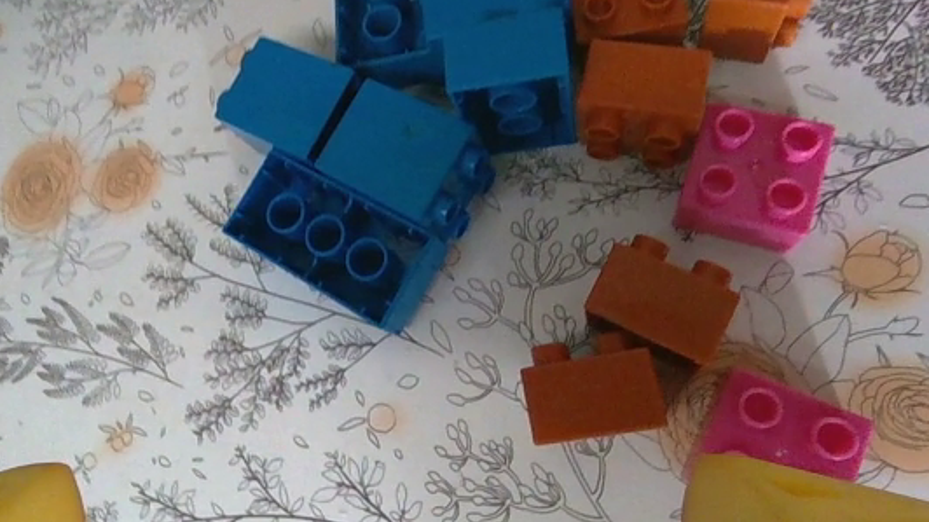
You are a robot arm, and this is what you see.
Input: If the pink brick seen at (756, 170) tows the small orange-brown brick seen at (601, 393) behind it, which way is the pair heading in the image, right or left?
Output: Right.
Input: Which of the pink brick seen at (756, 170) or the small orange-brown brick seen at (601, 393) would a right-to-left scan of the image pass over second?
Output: The small orange-brown brick.
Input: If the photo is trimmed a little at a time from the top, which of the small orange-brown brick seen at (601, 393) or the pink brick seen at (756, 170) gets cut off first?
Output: The pink brick.
